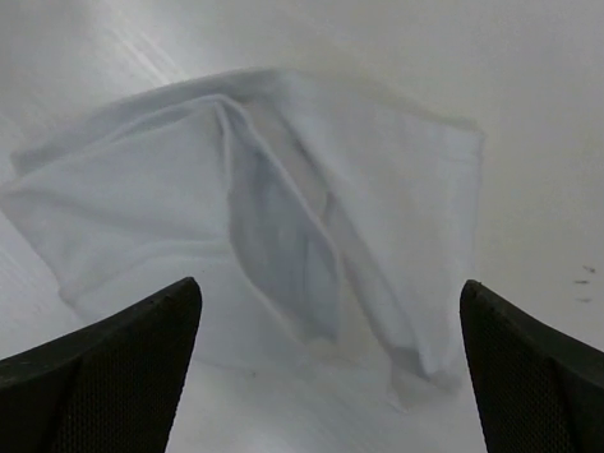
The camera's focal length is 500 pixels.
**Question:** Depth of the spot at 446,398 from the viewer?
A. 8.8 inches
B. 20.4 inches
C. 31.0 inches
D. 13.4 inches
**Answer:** D

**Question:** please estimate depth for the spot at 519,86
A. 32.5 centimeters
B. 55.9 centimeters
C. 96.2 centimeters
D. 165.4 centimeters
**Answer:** A

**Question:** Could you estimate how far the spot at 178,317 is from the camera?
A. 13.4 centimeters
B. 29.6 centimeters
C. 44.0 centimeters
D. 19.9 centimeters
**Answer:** A

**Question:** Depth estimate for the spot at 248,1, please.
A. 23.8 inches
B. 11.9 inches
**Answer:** B

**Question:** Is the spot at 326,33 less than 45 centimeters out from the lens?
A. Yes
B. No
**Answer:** A

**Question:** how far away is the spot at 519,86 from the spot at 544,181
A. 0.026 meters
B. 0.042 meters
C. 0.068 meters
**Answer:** C

